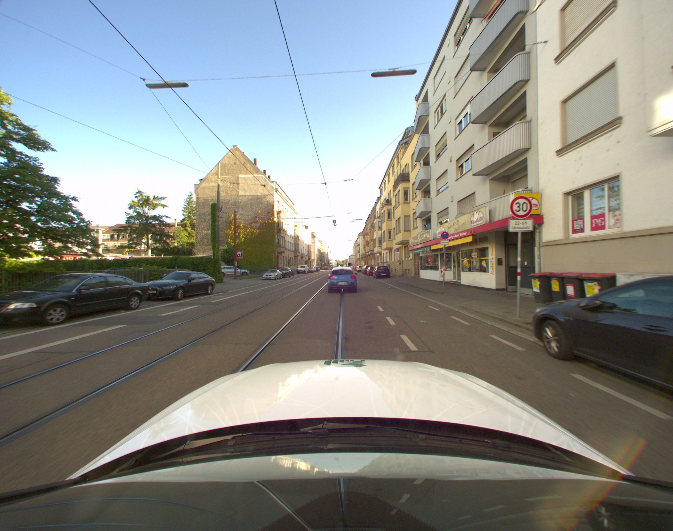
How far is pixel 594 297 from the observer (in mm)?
3547

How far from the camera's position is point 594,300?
354 cm

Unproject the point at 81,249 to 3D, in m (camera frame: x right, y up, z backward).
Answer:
(-12.35, 0.68, -11.99)

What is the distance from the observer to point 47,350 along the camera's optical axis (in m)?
5.00

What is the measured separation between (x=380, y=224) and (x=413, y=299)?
1576 inches

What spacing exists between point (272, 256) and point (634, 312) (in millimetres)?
45485

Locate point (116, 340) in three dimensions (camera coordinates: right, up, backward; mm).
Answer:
(-5124, -1718, -5737)

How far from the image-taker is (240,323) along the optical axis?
23.3ft

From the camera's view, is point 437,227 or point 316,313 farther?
point 437,227

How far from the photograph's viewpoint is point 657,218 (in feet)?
20.0

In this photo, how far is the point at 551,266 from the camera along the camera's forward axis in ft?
30.0

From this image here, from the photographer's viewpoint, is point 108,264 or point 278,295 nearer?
point 278,295

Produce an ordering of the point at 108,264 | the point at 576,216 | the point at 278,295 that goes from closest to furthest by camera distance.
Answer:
the point at 576,216, the point at 278,295, the point at 108,264

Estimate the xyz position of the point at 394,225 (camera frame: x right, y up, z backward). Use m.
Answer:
(7.90, 5.69, -37.24)

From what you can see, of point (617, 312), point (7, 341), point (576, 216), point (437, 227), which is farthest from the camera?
point (437, 227)

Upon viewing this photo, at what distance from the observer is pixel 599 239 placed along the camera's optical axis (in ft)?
24.2

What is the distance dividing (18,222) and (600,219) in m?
20.7

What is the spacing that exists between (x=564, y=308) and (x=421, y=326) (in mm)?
2955

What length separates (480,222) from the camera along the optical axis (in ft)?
39.1

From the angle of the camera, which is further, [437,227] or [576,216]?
[437,227]

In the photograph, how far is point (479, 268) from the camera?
14570mm

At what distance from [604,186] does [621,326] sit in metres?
6.92

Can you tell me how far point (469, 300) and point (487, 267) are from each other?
4.16m
